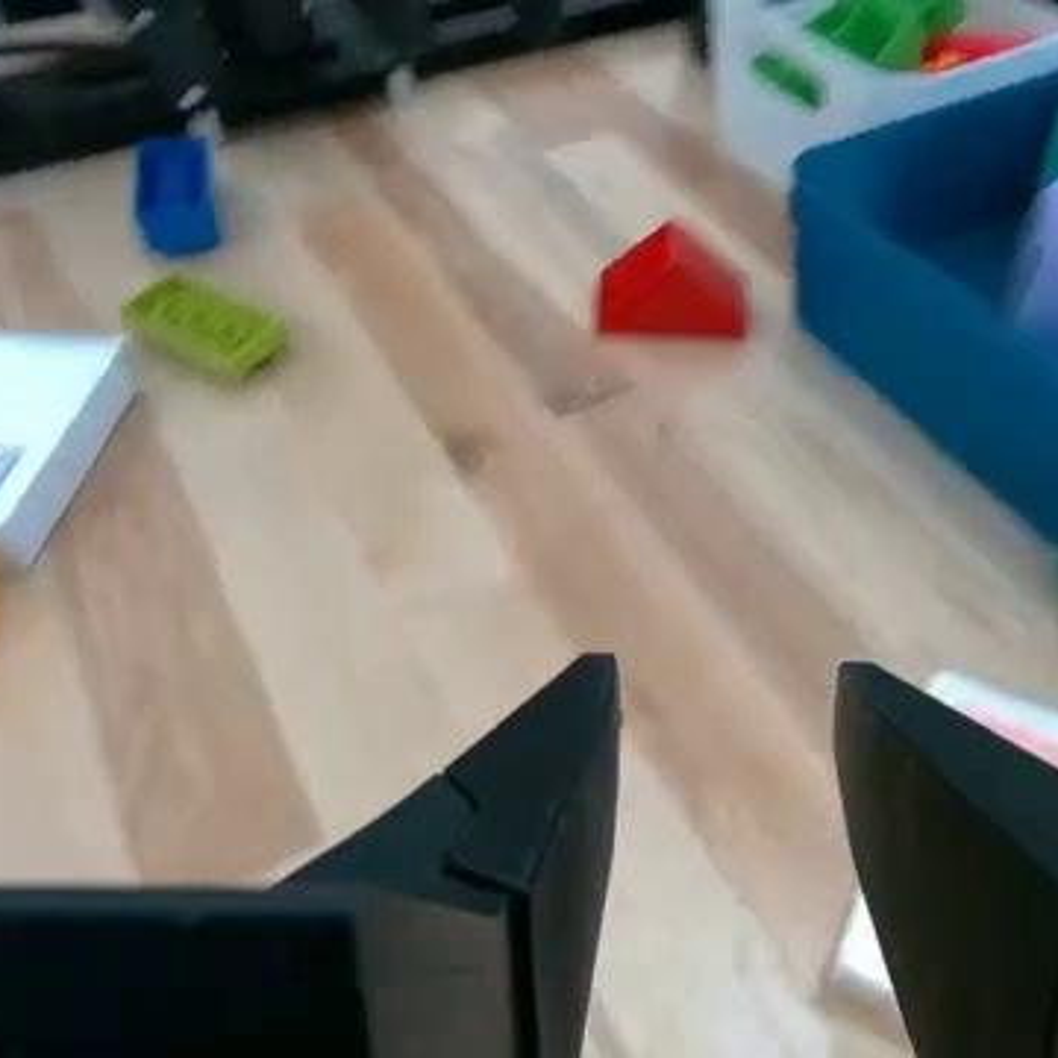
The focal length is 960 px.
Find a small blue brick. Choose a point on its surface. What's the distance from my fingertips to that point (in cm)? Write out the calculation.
Where the fingertips would meet: pixel (730, 696), depth: about 10.9 cm
Small blue brick: pixel (177, 218), depth: about 41.7 cm
Ahead = object depth - fingertip depth = 41.7 - 10.9 = 30.8 cm
Right of the fingertips: about -21.2 cm
Down from the fingertips: about -15.6 cm
Straight-line distance = sqrt(ahead^2 + right^2 + down^2) = sqrt(30.8^2 + (-21.2)^2 + (-15.6)^2) = 40.5 cm
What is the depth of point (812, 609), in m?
0.31
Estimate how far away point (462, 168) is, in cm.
48.7
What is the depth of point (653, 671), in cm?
29.5
